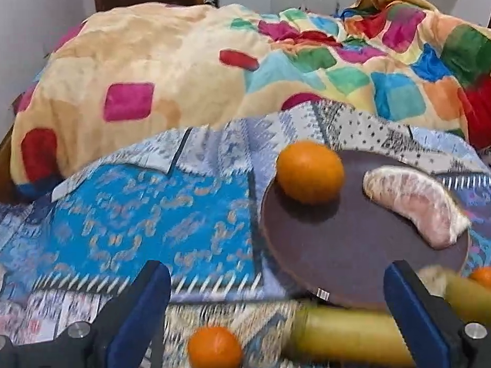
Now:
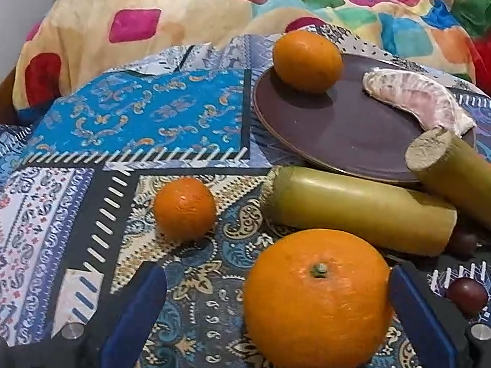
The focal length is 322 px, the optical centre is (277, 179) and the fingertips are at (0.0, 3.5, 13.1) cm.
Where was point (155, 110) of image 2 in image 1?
[167, 232]
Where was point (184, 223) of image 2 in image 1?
[216, 365]
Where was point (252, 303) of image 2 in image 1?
out of view
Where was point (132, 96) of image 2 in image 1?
[141, 213]
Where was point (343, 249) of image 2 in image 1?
out of view
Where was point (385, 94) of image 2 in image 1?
[385, 199]
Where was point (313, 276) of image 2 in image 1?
out of view
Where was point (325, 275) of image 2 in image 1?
out of view
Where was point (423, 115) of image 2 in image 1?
[421, 221]
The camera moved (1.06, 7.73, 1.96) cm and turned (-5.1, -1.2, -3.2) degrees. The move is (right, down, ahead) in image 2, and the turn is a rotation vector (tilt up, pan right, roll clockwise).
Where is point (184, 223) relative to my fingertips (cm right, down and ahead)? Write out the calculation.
Match in image 1: (216, 365)
Lens distortion: too large to triangulate
Depth ≈ 16.7 cm
Right of the camera ≈ -5.0 cm
Down from the camera ≈ 2.3 cm
Offset = (right, down, depth) - fingertips = (-5.0, 2.3, 16.7) - (0.0, 3.5, 13.1) = (-5.0, -1.2, 3.6) cm
Between the fingers? no
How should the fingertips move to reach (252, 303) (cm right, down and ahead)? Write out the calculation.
Match in image 1: out of view, so can't triangulate
Depth ≈ 12.1 cm
Right of the camera ≈ -1.0 cm
Down from the camera ≈ 4.9 cm
Offset = (right, down, depth) - fingertips = (-1.0, 4.9, 12.1) - (0.0, 3.5, 13.1) = (-1.0, 1.4, -1.0) cm
Between the fingers? maybe
